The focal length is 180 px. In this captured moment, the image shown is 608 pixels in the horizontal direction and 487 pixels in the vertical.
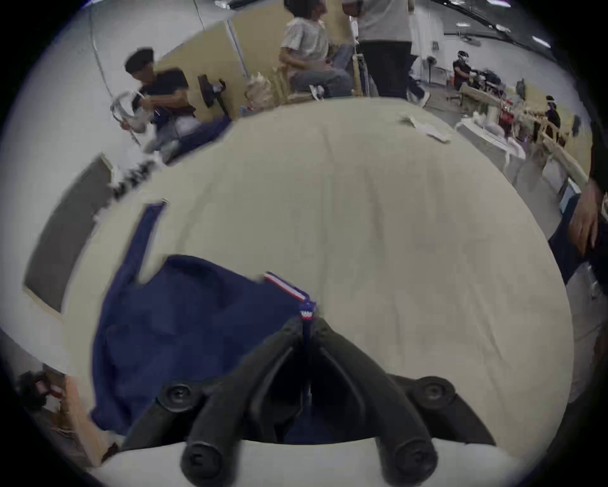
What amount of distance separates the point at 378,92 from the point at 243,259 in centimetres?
134.3

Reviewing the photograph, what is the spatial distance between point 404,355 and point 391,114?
575 mm

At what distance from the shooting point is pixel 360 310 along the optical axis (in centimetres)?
13.9

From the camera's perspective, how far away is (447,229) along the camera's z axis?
16.1 cm

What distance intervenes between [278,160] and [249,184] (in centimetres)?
7.5

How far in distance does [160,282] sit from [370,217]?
0.934ft

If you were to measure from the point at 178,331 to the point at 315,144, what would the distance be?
0.380 m

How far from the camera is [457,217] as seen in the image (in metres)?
0.167

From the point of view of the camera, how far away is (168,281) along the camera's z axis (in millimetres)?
190

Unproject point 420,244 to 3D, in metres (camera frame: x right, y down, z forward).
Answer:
(0.119, 0.001, 0.160)

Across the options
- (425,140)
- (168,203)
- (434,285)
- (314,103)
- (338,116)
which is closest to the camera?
(434,285)

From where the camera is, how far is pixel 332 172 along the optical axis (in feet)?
0.833

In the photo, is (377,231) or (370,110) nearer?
(377,231)

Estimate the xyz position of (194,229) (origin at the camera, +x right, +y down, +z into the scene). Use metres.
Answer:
(-0.171, -0.023, 0.249)

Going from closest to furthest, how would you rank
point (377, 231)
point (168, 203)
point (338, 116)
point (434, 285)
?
point (434, 285)
point (377, 231)
point (168, 203)
point (338, 116)

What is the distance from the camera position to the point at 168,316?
16.2 cm

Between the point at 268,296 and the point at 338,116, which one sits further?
the point at 338,116

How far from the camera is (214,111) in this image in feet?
4.224

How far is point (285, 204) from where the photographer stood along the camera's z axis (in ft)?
0.759

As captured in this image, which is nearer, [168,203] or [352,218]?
[352,218]

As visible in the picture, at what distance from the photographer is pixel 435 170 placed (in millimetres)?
222

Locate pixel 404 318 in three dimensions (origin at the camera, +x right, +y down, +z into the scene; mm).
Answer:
(83, 62, 125)

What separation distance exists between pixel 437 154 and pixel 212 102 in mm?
1798
